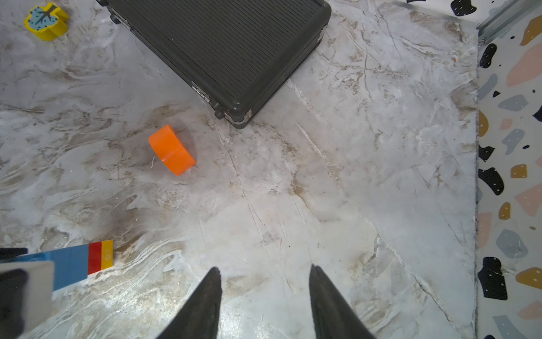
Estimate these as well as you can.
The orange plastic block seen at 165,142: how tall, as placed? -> ~3.7 cm
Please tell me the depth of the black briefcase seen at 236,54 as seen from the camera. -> ~24.8 cm
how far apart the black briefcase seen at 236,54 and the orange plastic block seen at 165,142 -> ~14.1 cm
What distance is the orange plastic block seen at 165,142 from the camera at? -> ~24.7 cm
